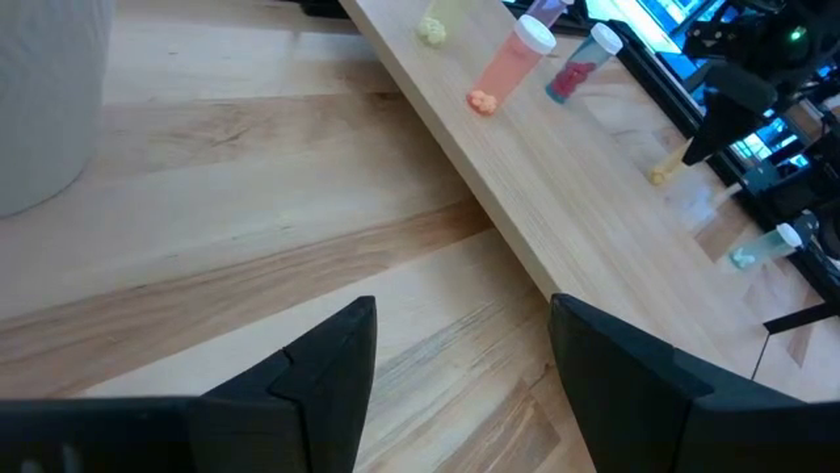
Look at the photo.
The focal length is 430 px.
If a crop mistakenly cut the part of the white pot at column 54, row 30 out of the photo, which half was removed, right or left? Format: JSON

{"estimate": "left"}

Which way should the gripper drift, left or right, to bump into the white pot at column 54, row 30? Format: JSON

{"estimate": "left"}

